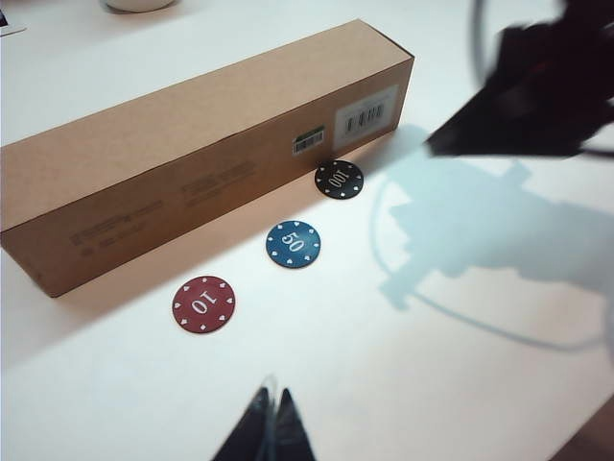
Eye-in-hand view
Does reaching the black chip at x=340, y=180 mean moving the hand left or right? right
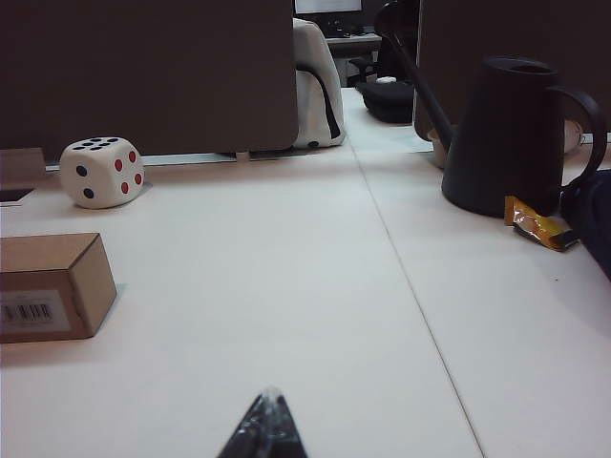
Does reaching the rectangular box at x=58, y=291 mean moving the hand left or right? left
